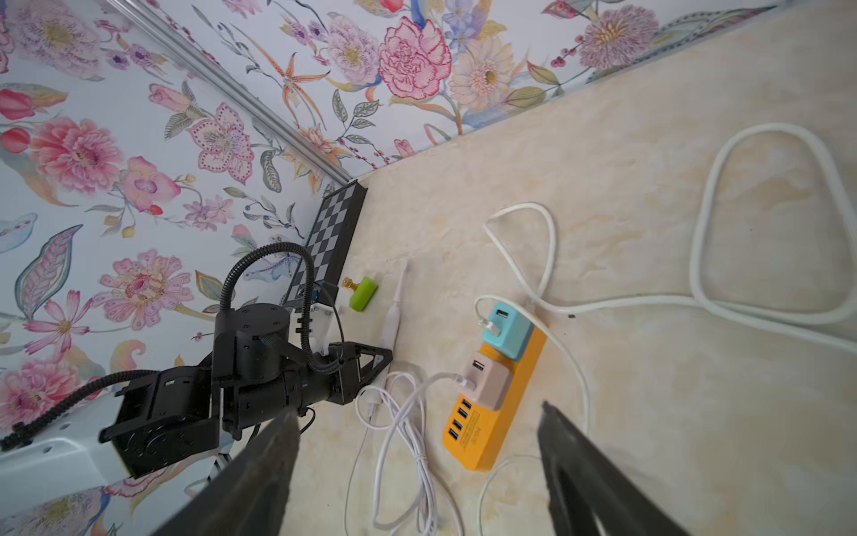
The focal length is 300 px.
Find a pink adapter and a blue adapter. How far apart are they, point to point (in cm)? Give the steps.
Pink adapter: pixel (486, 381), depth: about 27.7 cm
Blue adapter: pixel (507, 328), depth: about 28.7 cm
Offset in the image plane: about 4.9 cm
Depth offset = 28.7 - 27.7 = 1.0 cm
Distance = sqrt(offset in the image plane^2 + depth offset^2) = sqrt(4.9^2 + 1.0^2) = 5.0 cm
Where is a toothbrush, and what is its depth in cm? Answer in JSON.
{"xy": [393, 320], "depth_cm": 49.8}
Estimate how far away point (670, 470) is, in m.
0.226
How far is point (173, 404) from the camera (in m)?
0.268
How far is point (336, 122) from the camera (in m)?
0.729
